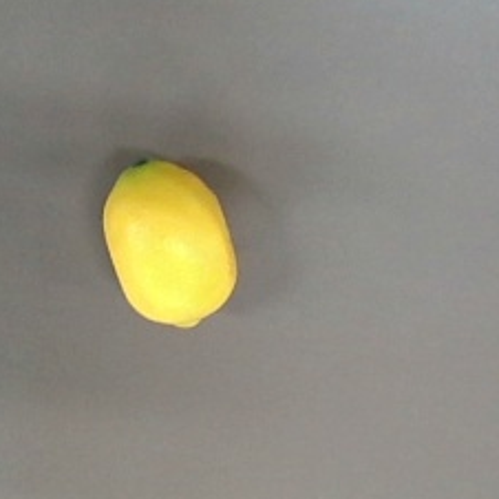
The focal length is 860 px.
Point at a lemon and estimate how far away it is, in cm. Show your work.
Pixel: (164, 221)
Edges: (142, 161), (196, 322)
Size in pixels = √((196 − 142)² + (322 − 161)²) = 170 px
Actual size ≈ 8.7 cm
Distance = focal length × actual size ÷ size in pixels = 860 × 8.7 ÷ 170 = 44.0 cm
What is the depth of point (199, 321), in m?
0.455
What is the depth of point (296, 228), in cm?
47.7
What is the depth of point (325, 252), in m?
0.483
